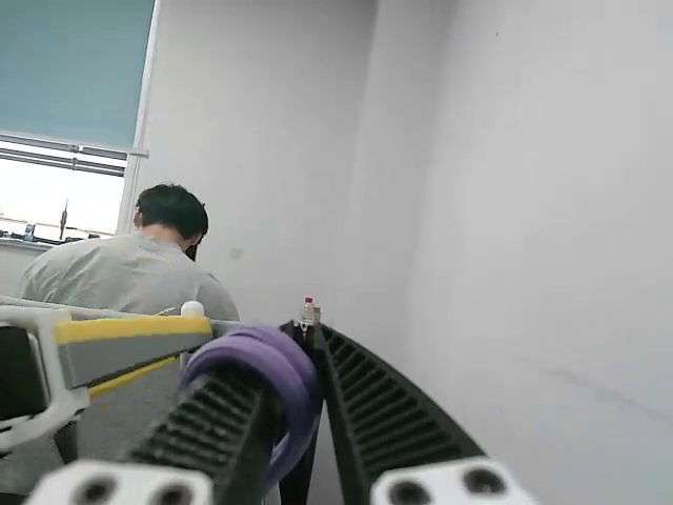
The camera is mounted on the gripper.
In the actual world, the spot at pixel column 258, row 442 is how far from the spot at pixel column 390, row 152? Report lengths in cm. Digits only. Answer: 199
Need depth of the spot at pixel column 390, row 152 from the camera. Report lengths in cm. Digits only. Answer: 202
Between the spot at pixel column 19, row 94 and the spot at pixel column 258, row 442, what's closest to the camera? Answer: spot at pixel column 258, row 442
